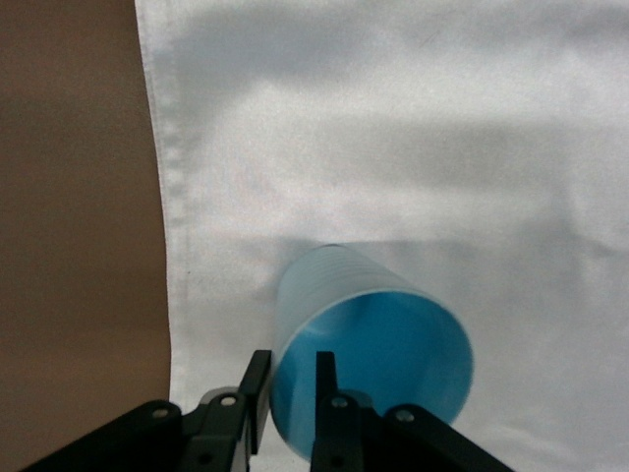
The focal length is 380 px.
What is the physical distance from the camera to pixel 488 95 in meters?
0.187

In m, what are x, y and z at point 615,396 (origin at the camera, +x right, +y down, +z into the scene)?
(0.188, 0.099, 0.239)

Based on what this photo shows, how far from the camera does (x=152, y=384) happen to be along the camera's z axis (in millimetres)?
233

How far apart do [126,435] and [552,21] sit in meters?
0.234

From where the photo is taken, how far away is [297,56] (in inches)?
6.84

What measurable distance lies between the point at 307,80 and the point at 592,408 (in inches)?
10.35

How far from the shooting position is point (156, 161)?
0.197 meters

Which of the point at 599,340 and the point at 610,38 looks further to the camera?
the point at 599,340

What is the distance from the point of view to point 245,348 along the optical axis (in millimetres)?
222

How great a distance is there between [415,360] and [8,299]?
0.742 feet

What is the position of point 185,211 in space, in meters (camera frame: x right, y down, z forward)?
(-0.070, -0.015, 0.200)

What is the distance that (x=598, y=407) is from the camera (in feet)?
0.788

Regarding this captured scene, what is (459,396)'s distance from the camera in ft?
0.497

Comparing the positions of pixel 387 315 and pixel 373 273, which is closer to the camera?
pixel 373 273

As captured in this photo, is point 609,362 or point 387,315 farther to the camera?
point 609,362

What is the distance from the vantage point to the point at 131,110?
0.190m

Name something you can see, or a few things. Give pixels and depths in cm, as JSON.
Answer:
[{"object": "cup", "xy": [368, 344], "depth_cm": 19.9}, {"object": "cloth", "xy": [393, 129], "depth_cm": 19.0}]

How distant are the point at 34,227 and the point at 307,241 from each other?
14.8 cm
